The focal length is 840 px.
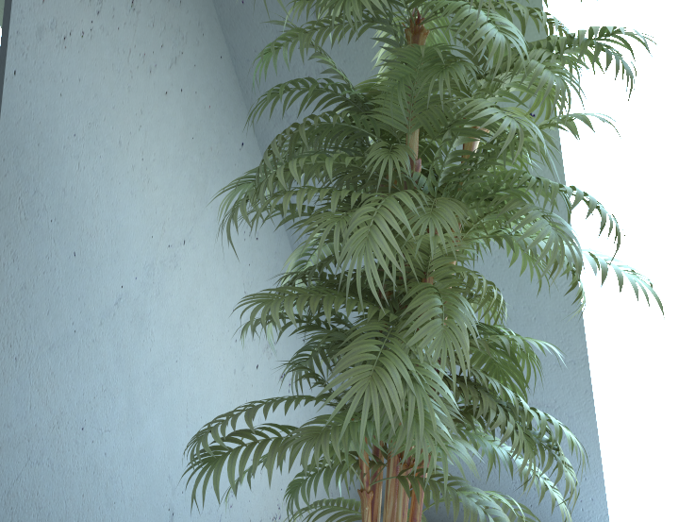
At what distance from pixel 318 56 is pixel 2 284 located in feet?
3.36

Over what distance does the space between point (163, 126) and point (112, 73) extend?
0.26 m

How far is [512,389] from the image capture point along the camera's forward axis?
1984mm

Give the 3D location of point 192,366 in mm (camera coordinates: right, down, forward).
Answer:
(-530, 362, 2841)

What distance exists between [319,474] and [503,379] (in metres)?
0.50

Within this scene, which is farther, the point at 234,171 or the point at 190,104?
the point at 234,171

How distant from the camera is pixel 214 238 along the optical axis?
289 cm

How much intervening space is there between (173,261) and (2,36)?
89 centimetres

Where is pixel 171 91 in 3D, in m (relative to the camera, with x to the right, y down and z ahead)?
(-0.57, -0.55, 2.67)

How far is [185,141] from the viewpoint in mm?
2738

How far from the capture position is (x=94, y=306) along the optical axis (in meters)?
2.45

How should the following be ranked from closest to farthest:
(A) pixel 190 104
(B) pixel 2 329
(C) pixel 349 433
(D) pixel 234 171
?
1. (C) pixel 349 433
2. (B) pixel 2 329
3. (A) pixel 190 104
4. (D) pixel 234 171

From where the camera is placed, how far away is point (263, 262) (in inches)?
124

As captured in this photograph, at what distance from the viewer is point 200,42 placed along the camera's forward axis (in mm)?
2769

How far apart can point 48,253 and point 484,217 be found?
123 centimetres

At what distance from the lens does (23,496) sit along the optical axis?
7.47 ft

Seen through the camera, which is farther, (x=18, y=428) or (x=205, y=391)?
(x=205, y=391)

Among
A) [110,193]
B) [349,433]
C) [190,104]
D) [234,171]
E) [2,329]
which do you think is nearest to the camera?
[349,433]

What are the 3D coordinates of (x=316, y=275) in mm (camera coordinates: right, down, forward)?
(-74, 33, 1965)

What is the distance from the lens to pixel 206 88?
2.81 meters

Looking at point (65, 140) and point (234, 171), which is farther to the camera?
point (234, 171)

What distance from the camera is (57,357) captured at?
2345mm

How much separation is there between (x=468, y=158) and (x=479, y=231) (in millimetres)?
171
